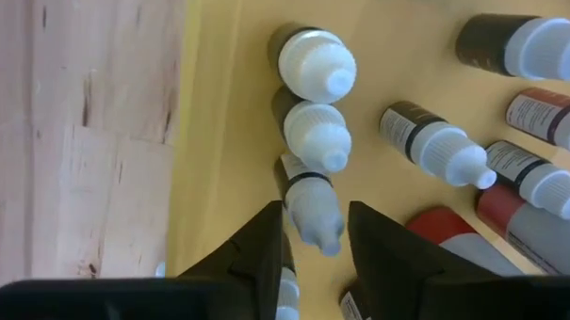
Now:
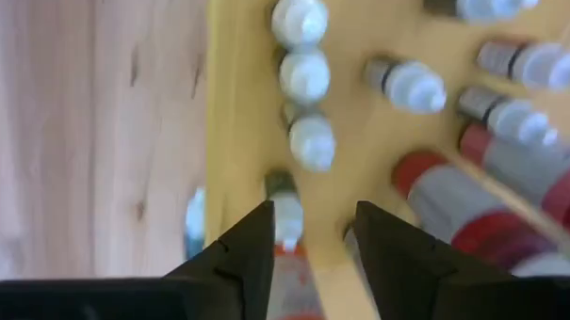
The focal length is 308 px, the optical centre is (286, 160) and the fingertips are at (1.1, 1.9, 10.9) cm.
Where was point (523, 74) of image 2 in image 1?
[569, 145]
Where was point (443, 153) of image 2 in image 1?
[459, 213]
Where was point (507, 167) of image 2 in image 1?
[538, 240]
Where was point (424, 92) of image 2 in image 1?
[469, 167]
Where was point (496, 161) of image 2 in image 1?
[524, 231]
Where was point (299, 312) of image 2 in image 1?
out of view
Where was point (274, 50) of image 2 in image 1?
[277, 91]
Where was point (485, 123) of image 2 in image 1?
[514, 188]
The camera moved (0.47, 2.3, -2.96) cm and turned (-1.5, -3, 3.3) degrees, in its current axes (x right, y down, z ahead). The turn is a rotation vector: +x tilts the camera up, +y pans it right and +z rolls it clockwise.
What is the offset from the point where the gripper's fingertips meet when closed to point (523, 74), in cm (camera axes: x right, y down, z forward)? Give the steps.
Match in image 1: (569, 145)
Lens distortion: small
Corrected for the turn = (569, 145) rotated by (1.5, 3, -3.3) degrees = (599, 118)
Parallax in x = 599 - 523 = 76 px
Pixels from centre = 599 - 286 = 313 px
Depth = (focal length * move right - pixels from centre * move ahead) / parallax = (308 * 0.47 - 313 * (-2.96)) / 76 = (144.76 - (-926.48)) / 76 = 1071.24 / 76 = 14.1 cm
Right of the camera ≈ 11.0 cm
Down from the camera ≈ -4.0 cm
Offset = (right, down, depth) - fingertips = (11.0, -4.0, 14.1) - (1.1, 1.9, 10.9) = (9.9, -5.9, 3.2) cm
Between the fingers? no
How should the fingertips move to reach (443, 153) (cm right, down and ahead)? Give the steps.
Match in image 1: (459, 213)
Lens distortion: small
Corrected for the turn = (459, 213) rotated by (1.5, 3, -3.3) degrees = (483, 196)
Parallax in y = 196 - 153 = 43 px
Pixels from centre = 196 - 160 = 36 px
Depth = (focal length * move down - pixels from centre * move ahead) / parallax = (308 * 2.3 - 36 * (-2.96)) / 43 = (708.4 - (-106.56)) / 43 = 814.96 / 43 = 19.0 cm
Right of the camera = (x - centre x) * depth / focal length = (443 - 286) * 19.0 / 308 = 9.7 cm
Down from the camera = (y - centre y) * depth / focal length = (153 - 160) * 19.0 / 308 = -0.4 cm
Offset = (right, down, depth) - fingertips = (9.7, -0.4, 19.0) - (1.1, 1.9, 10.9) = (8.6, -2.3, 8.1) cm
Between the fingers? no
